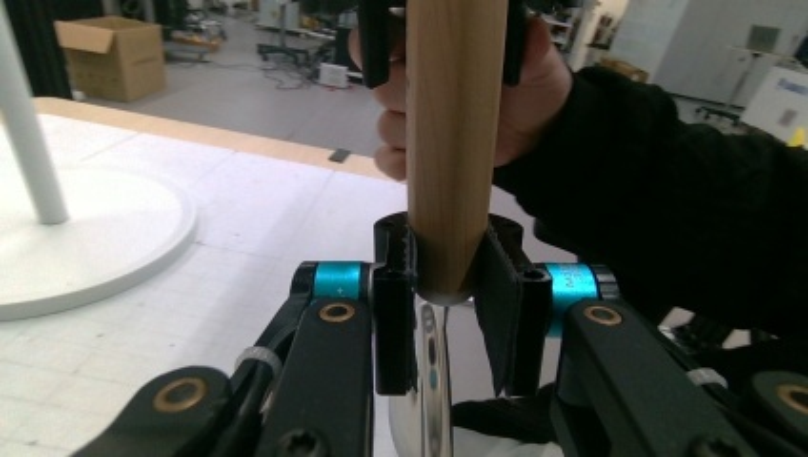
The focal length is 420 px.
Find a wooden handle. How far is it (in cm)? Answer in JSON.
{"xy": [456, 27], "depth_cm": 7.8}
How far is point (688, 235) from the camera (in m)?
0.257
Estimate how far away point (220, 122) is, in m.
2.243
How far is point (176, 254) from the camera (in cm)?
33.1
